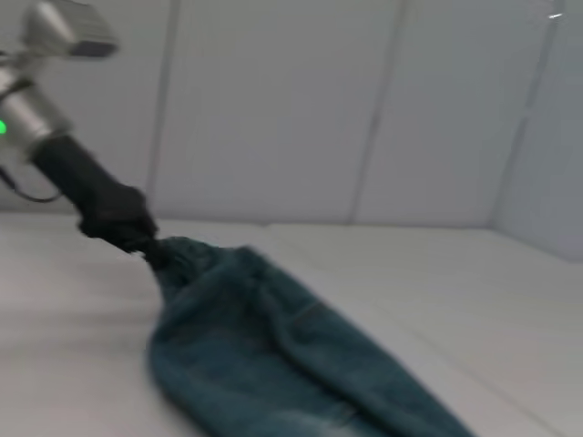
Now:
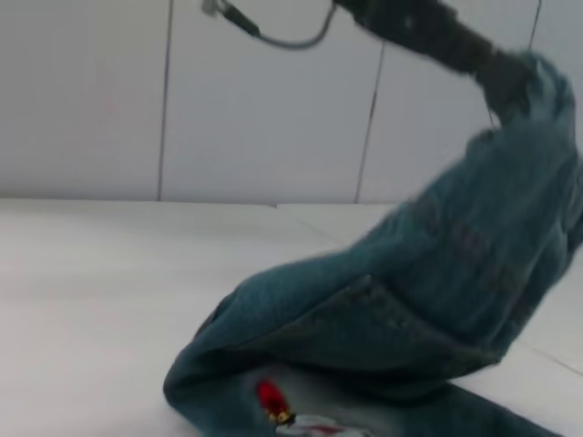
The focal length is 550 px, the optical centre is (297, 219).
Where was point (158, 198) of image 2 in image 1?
hidden
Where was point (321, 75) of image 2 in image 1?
[320, 94]
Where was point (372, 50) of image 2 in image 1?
[374, 71]
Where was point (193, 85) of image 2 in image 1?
[188, 100]
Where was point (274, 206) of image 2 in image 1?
[264, 226]
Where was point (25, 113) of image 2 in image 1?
hidden
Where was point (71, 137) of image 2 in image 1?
hidden
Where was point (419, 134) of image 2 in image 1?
[419, 157]
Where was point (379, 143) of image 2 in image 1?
[378, 164]
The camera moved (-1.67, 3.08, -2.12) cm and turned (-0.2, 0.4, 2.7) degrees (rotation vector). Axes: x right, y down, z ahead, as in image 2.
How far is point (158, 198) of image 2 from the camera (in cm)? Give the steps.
Match in image 1: hidden, so can't triangulate
Depth by eye ≈ 84.9 cm
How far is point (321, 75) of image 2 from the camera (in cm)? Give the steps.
Match in image 1: (320, 94)
Lens distortion: small
Without the rotation = (320, 94) rotated by (0.2, -0.4, -2.7) degrees = (310, 91)
Disparity in y = 91 − 75 = 16 px
Pixels from centre = 91 − 219 = -128 px
Depth = (focal length × move down − pixels from centre × move ahead) / disparity = (550 × 3.08 − (-128) × (-2.12)) / 16 = (1694 − 271.36) / 16 = 1422.64 / 16 = 88.9 cm
